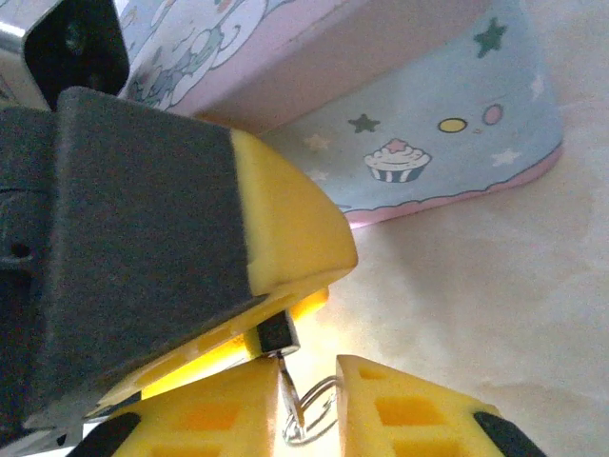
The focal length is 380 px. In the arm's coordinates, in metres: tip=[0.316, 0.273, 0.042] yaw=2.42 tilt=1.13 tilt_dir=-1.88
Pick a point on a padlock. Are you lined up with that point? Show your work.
Padlock: at (277, 333)
Going straight down, the gripper lands at: (307, 374)
Error right in the picture ≈ 0.000 m
Error up in the picture ≈ 0.008 m
Picture right, in the arm's axes = (cos(yaw), sin(yaw)) = (cos(2.42), sin(2.42)) = (-0.751, 0.661)
Picture up, in the arm's axes = (-sin(yaw), cos(yaw)) = (-0.661, -0.751)
Move = error right × picture right + error up × picture up = 0.000 × (-0.751, 0.661) + 0.008 × (-0.661, -0.751) = (-0.005, -0.006) m
New position = tip + move = (0.316, 0.273) + (-0.005, -0.006) = (0.311, 0.267) m
Length of the move = √((-0.005)² + (-0.006)²) = 0.008 m
Lined up (within 0.02 m)? 0.008 < 0.02, so yes
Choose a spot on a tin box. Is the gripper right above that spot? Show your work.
Tin box: at (447, 143)
Going straight down, the gripper lands at: (307, 374)
Error right in the picture ≈ 0.046 m
Error up in the picture ≈ 0.049 m
Picture right, in the arm's axes = (cos(yaw), sin(yaw)) = (cos(2.42), sin(2.42)) = (-0.751, 0.661)
Picture up, in the arm's axes = (-sin(yaw), cos(yaw)) = (-0.661, -0.751)
Move = error right × picture right + error up × picture up = 0.046 × (-0.751, 0.661) + 0.049 × (-0.661, -0.751) = (-0.067, -0.006) m
New position = tip + move = (0.316, 0.273) + (-0.067, -0.006) = (0.249, 0.267) m
Length of the move = √((-0.067)² + (-0.006)²) = 0.067 m
Lined up (within 0.02 m)? 0.067 ≥ 0.02, so no
